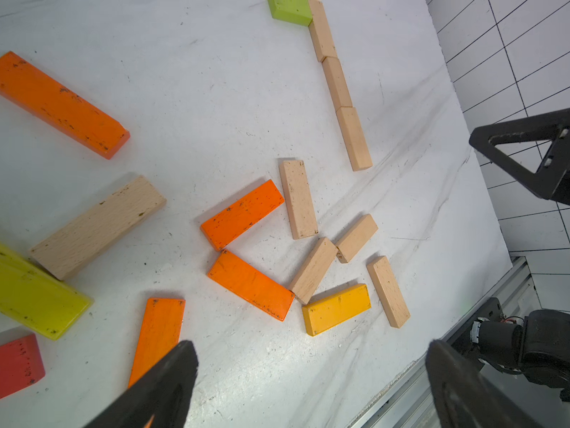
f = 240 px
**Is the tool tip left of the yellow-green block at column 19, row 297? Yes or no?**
no

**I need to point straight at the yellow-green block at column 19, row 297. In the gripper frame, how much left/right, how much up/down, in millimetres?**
left: 192 mm / down: 32 mm

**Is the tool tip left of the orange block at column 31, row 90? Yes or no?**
no

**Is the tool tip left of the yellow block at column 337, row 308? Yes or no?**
yes

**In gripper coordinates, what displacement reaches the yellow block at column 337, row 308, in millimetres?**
right: 41 mm / down: 132 mm / forward: 144 mm

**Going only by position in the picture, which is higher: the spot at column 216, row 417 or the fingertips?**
the fingertips

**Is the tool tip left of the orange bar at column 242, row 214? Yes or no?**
no

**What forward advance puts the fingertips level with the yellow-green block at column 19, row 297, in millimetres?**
58 mm

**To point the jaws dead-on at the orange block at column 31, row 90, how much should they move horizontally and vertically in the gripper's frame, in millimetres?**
left: 209 mm / up: 85 mm

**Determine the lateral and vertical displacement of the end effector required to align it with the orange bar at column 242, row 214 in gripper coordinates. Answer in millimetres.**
left: 62 mm / down: 24 mm

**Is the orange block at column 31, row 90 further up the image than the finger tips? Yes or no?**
yes

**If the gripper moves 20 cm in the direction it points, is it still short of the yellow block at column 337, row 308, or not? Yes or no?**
no

